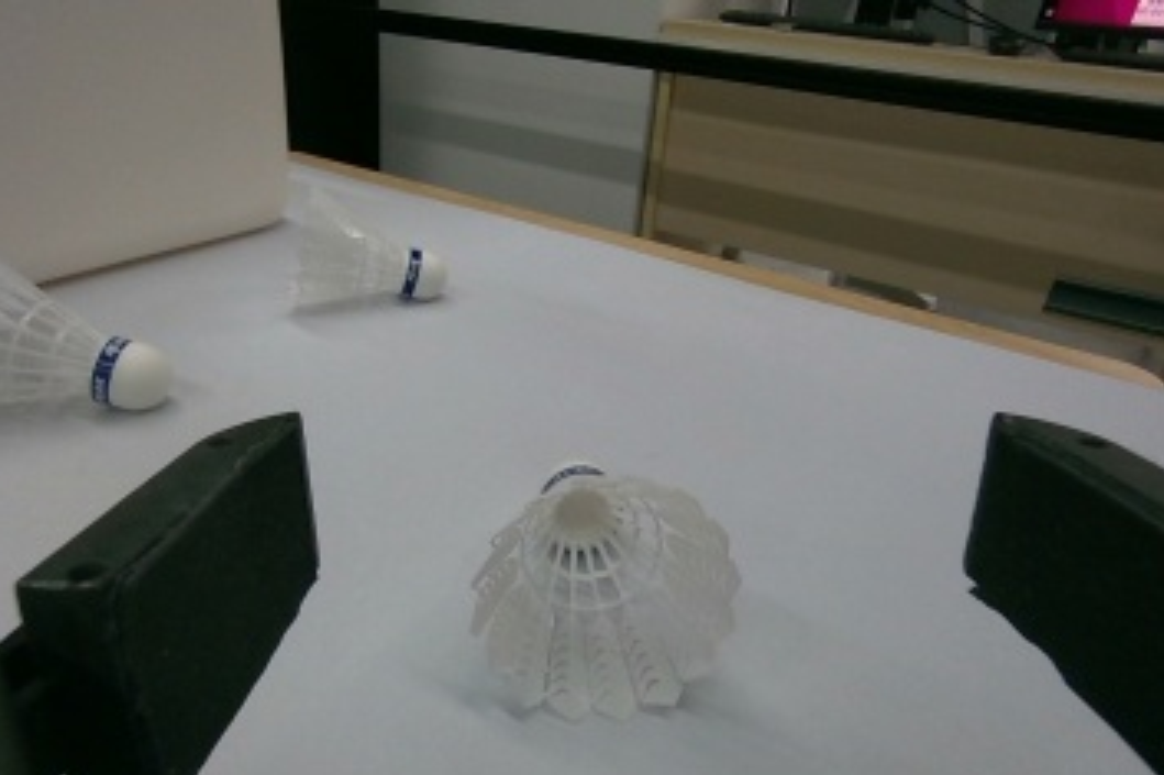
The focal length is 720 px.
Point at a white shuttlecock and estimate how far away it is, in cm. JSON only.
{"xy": [608, 582], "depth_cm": 21.1}
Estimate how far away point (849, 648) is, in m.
0.20
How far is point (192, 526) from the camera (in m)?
0.07
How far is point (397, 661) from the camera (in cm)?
18.3
